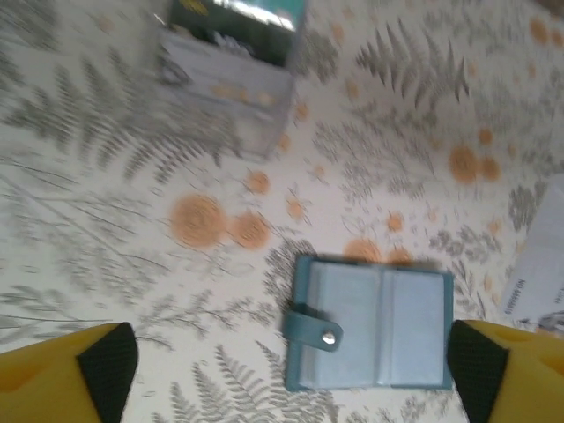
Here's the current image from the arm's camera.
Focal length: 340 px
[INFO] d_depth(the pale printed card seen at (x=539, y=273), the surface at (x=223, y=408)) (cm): 15.5
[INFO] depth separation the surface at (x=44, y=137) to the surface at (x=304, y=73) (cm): 8.6
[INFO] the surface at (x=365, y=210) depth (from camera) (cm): 31.5
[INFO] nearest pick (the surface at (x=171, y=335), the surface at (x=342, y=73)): surface at (x=171, y=335)
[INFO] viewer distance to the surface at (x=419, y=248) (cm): 33.3
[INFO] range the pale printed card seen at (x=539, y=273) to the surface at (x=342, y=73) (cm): 32.6
